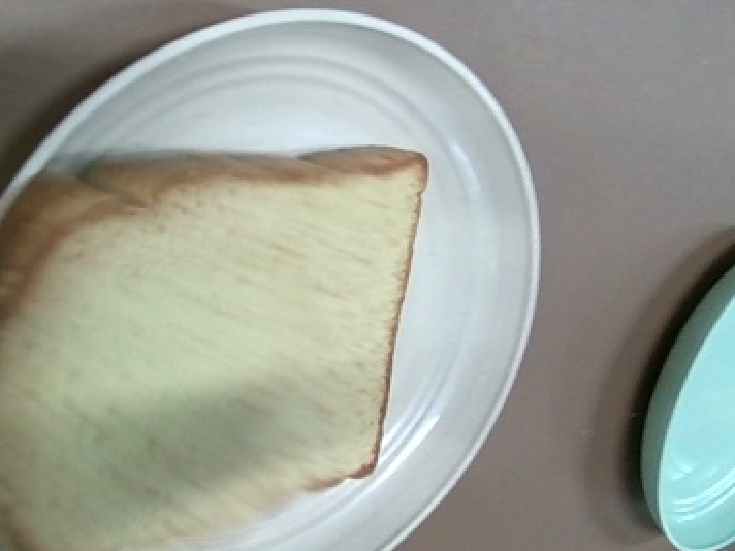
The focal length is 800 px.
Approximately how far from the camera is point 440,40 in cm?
26.8

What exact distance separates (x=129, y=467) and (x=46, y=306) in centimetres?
5.4

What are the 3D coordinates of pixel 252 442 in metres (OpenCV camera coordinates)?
(-0.035, 0.051, 0.242)

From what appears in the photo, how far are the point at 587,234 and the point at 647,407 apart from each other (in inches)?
5.15

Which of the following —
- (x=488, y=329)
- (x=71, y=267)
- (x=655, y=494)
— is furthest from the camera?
(x=655, y=494)

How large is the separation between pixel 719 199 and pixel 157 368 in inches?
12.16

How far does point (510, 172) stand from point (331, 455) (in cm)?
11.3

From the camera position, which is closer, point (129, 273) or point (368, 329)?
point (129, 273)

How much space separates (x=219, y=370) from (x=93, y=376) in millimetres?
36

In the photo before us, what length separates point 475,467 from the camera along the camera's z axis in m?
0.36

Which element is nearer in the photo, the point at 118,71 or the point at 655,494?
the point at 118,71

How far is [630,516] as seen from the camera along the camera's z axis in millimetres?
459

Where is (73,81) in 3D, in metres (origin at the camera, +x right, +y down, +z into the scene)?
(-0.076, -0.050, 0.204)

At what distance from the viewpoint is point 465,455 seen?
0.31m

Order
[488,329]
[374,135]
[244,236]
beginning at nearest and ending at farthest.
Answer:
[244,236] → [374,135] → [488,329]

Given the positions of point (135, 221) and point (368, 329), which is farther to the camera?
point (368, 329)

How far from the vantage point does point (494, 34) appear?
11.08 inches

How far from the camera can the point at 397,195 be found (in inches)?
9.65

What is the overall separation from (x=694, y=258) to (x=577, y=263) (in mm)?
94

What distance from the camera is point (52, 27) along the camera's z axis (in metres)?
0.20

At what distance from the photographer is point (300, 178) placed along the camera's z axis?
225 mm

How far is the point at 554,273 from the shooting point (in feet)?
1.13

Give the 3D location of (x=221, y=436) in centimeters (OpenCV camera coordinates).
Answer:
(-4.3, 4.7, 23.5)
